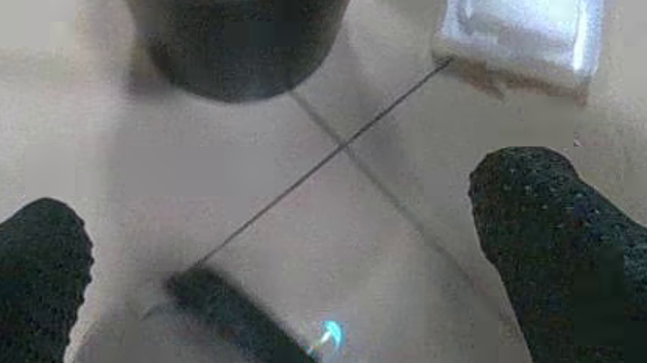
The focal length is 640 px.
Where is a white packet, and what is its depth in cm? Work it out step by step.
Pixel: (518, 25)
Opposite edges: (446, 3), (600, 41)
Size in the image = √((600 − 446)² + (41 − 3)²) = 159 px
Actual size ≈ 14.7 cm
Depth = focal length × actual size / size in the image = 640 × 14.7 / 159 = 59.2 cm
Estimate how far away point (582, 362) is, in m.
0.07
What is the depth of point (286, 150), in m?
0.60
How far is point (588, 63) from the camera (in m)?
0.59
